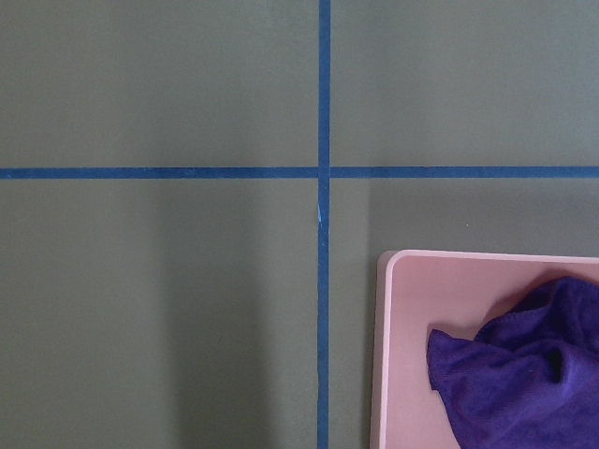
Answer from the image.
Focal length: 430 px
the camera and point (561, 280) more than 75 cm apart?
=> No.
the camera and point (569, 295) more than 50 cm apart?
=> No.
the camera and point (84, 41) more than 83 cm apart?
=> No.
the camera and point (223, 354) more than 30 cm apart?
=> Yes.
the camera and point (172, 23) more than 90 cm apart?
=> No.
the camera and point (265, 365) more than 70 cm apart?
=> No.
